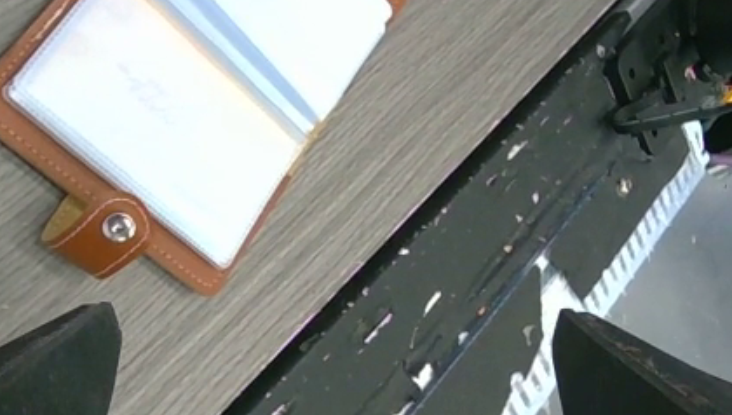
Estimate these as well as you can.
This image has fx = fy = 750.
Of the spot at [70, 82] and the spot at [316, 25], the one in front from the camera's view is the spot at [70, 82].
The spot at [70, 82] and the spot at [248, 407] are 13.7 centimeters apart.
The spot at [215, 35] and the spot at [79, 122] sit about 6.0 centimeters from each other.
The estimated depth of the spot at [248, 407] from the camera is 29.0 centimeters.
